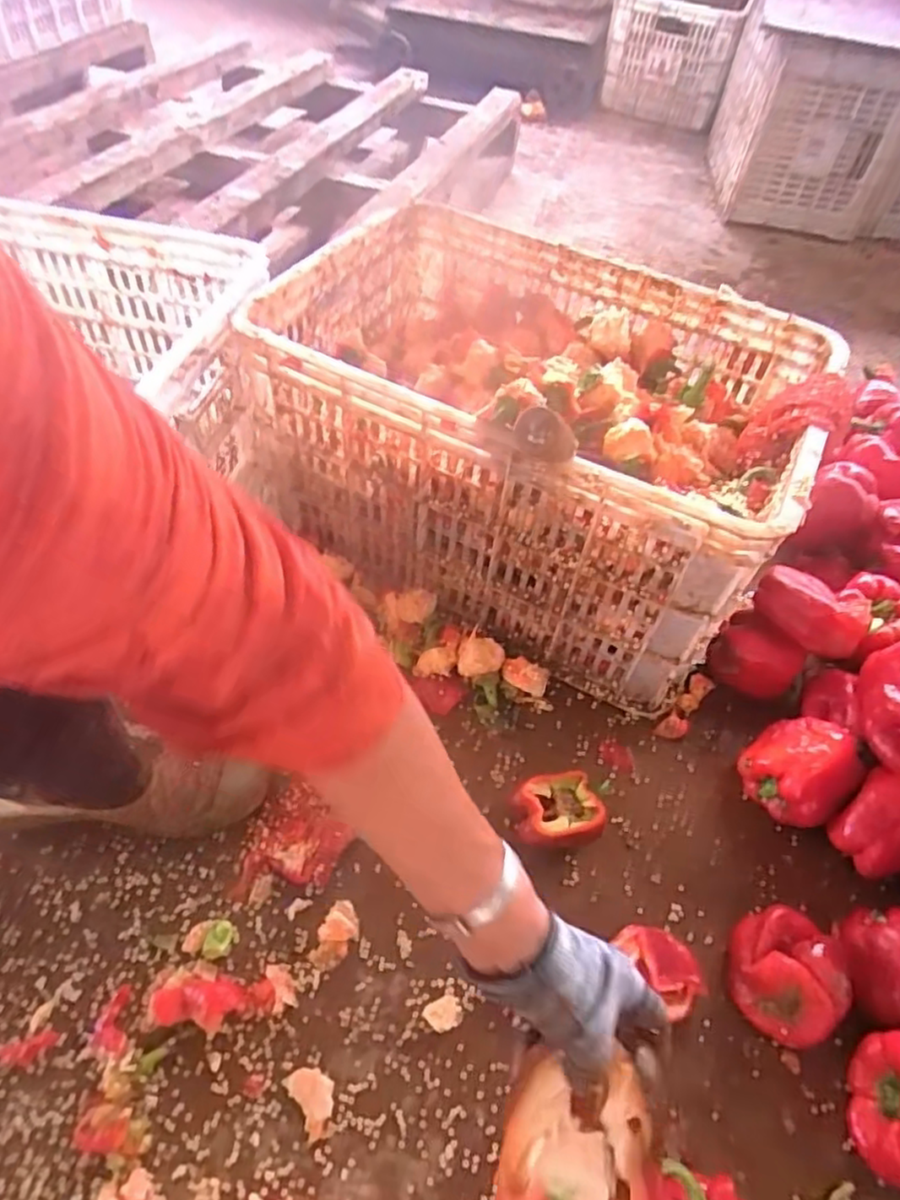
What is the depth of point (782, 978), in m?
0.519
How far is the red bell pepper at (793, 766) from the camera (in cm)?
65.1
